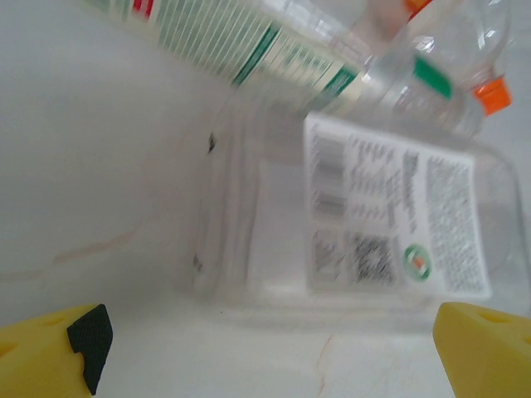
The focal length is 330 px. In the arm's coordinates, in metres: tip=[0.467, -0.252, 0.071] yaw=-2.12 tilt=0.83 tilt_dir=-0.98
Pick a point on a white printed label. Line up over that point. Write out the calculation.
White printed label: at (382, 224)
Where the gripper would land: (225, 313)
Error right in the picture ≈ 0.039 m
Error up in the picture ≈ 0.030 m
Picture right, in the arm's axes = (cos(yaw), sin(yaw)) = (cos(-2.12), sin(-2.12)) = (-0.522, -0.853)
Picture up, in the arm's axes = (-sin(yaw), cos(yaw)) = (0.853, -0.522)
Move = error right × picture right + error up × picture up = 0.039 × (-0.522, -0.853) + 0.030 × (0.853, -0.522) = (0.005, -0.049) m
Goal = tip + move = (0.467, -0.252) + (0.005, -0.049) = (0.472, -0.301) m
Distance to move = √(0.005² + (-0.049)²) = 0.049 m
Lined up to begin with (within 0.02 m)? 0.049 ≥ 0.02, so no
